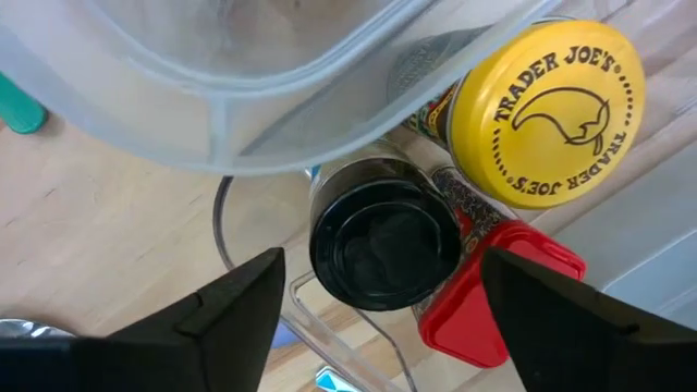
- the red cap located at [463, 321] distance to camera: 15.4cm
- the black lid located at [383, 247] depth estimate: 10.5cm
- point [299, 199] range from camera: 20.9cm
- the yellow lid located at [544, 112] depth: 8.8cm
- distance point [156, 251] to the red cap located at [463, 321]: 17.9cm
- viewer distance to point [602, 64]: 8.3cm
